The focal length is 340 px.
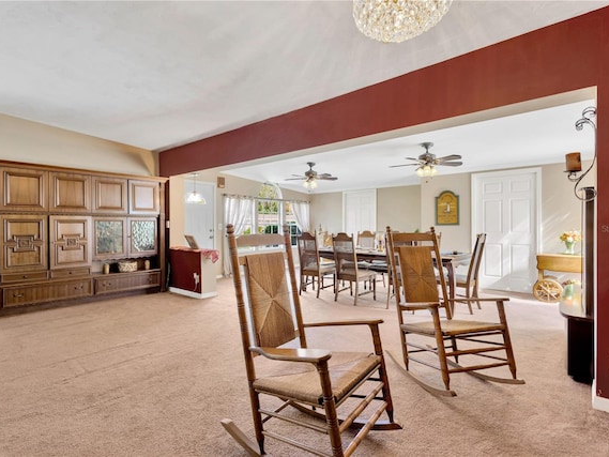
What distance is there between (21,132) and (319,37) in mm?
4406

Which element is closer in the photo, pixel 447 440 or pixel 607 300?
pixel 447 440

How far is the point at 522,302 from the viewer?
5070 mm

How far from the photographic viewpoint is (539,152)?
17.3ft

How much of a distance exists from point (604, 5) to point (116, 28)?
10.5ft

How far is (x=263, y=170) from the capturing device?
25.0 ft

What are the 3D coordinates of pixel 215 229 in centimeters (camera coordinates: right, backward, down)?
(-199, -752, 2)

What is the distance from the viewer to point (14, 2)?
7.25 feet

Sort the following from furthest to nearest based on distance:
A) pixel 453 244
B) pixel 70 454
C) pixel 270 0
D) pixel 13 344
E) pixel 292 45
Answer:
pixel 453 244 → pixel 13 344 → pixel 292 45 → pixel 270 0 → pixel 70 454

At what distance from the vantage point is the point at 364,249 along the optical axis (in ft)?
18.9

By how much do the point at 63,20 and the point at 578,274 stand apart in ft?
23.4

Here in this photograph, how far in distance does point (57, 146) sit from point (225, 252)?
3811mm

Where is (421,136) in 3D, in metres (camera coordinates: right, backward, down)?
(1.56, -4.57, -1.24)

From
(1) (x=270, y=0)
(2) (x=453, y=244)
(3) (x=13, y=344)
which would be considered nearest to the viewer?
(1) (x=270, y=0)

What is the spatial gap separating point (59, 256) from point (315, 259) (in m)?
3.64

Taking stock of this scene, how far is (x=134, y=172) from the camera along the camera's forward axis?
564cm

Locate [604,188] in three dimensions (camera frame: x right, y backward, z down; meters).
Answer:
(1.85, -2.12, -0.24)

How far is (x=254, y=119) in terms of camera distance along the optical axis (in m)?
4.23

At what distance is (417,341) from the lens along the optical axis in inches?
132

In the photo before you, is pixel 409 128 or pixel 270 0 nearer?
pixel 270 0

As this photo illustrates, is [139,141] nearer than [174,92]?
No

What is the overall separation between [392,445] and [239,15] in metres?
2.76

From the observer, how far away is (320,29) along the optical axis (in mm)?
2380
